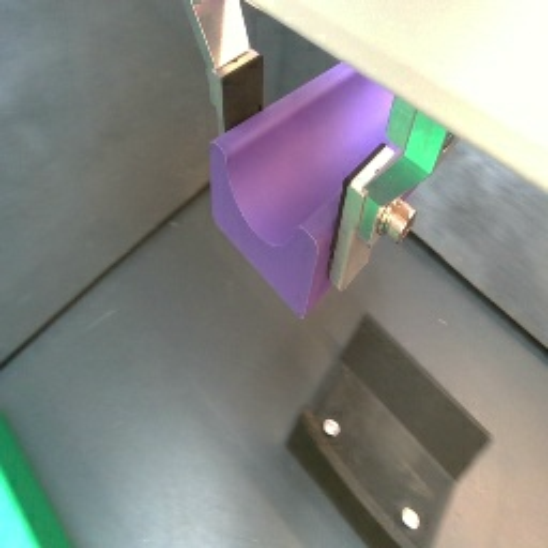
Q1. In this image, is the spot at (x=219, y=123) over 6.4 centimetres away from the camera? Return a boolean.
A1. true

Q2. Estimate the distance between the camera and the spot at (x=317, y=120). Use a full sentence.
A2. The distance between the lens and the spot at (x=317, y=120) is 17.6 centimetres.

Q3. Estimate the distance between the camera and the spot at (x=212, y=230). Use a full sentence.
A3. The z-distance from the camera to the spot at (x=212, y=230) is 36.4 centimetres.

Q4. The spot at (x=37, y=446) or the spot at (x=476, y=384), farther from camera? Use a full sentence.
A4. Of the spot at (x=37, y=446) and the spot at (x=476, y=384), the one with the larger depth is the spot at (x=476, y=384).

Q5. Determine the distance from the spot at (x=127, y=352) to the spot at (x=212, y=230). Use a full sentence.
A5. As the crow flies, the spot at (x=127, y=352) to the spot at (x=212, y=230) is 12.8 centimetres.

